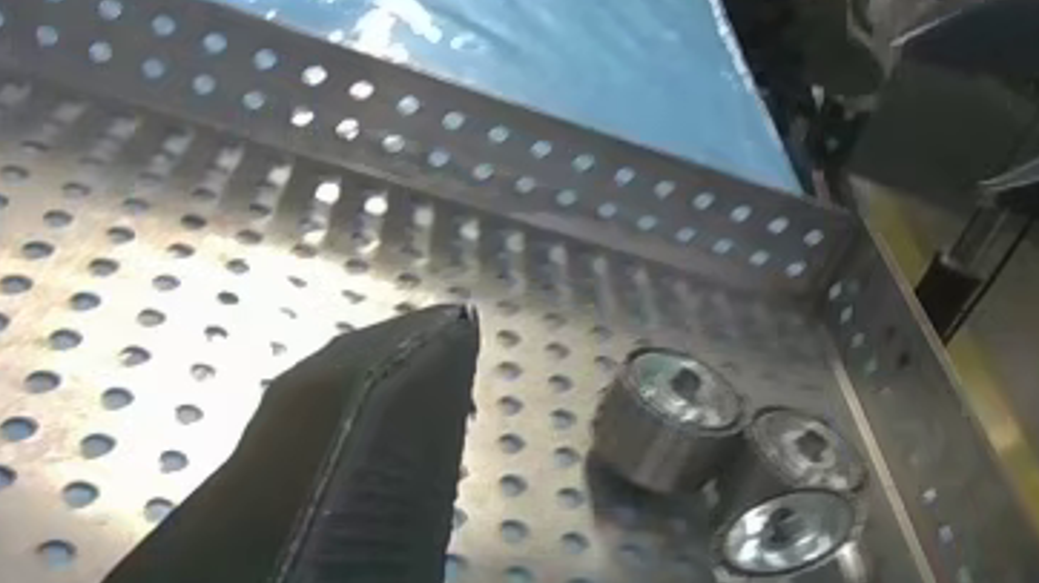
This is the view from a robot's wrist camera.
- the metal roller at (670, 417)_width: 1.4 in
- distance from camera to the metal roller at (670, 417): 11.4 in
